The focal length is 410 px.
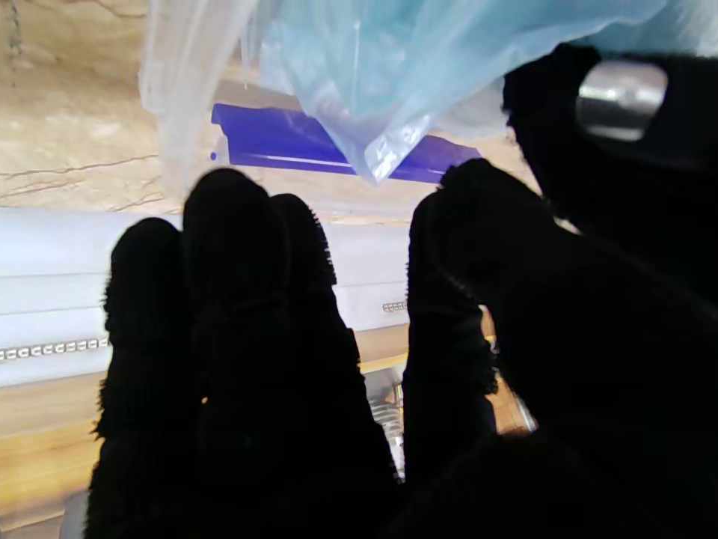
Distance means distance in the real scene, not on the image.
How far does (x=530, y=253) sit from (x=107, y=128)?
0.218 meters

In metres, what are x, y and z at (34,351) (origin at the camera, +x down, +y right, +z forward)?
(0.059, -0.233, 0.276)

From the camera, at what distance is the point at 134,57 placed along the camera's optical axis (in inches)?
6.26

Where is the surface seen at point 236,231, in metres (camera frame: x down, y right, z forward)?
(-0.007, -0.024, 0.077)

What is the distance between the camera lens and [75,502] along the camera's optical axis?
26.6cm

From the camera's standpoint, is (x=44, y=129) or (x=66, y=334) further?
(x=66, y=334)

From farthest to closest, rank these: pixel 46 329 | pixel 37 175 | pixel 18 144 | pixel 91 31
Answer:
pixel 46 329 → pixel 37 175 → pixel 18 144 → pixel 91 31

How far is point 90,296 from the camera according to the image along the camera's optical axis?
30.1 cm

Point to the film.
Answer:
(376, 90)

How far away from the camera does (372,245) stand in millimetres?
473

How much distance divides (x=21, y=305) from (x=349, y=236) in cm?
30.0

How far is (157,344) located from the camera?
0.084 meters

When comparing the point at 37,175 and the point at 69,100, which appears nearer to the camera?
the point at 69,100

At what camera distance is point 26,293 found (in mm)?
278

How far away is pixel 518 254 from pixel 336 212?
326 millimetres

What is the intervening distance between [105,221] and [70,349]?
0.332 feet

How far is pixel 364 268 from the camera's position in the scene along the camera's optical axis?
1.512 feet

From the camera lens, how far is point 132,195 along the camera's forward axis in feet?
0.930
